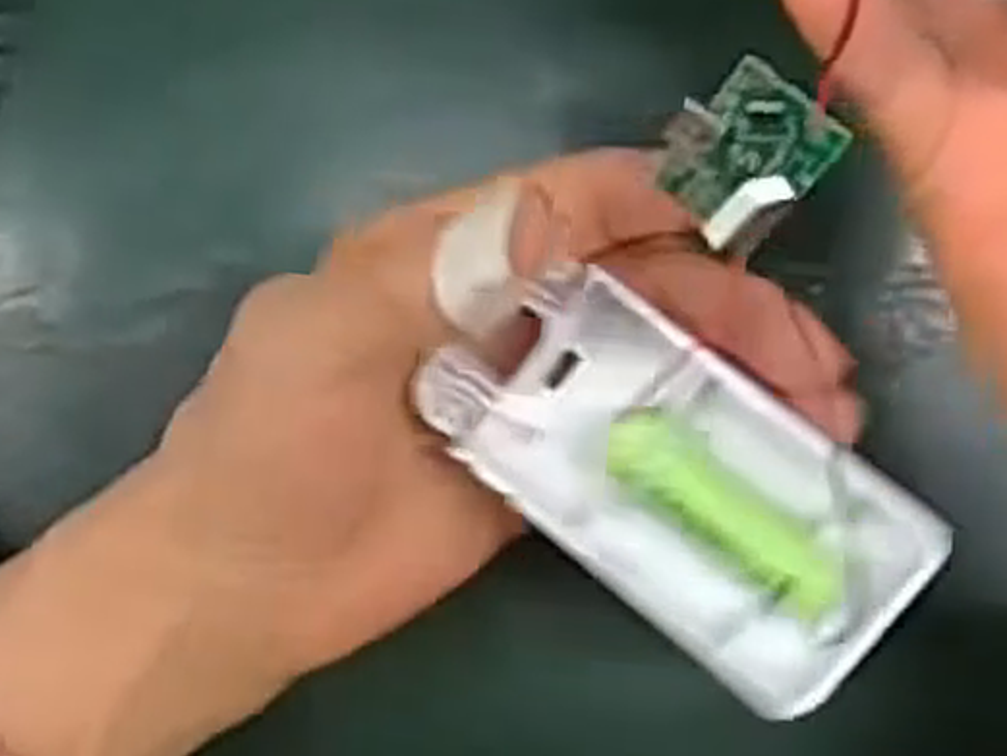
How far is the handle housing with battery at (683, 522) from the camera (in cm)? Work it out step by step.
Endpoints: (442, 348), (847, 682)
Physical size ≈ 9.5 cm
Apparent size = √((847 − 442)² + (682 − 348)²) = 525 px
Focal length ≈ 1510 px
Distance = focal length × physical size / apparent size = 1510 × 9.5 / 525 = 27.3 cm
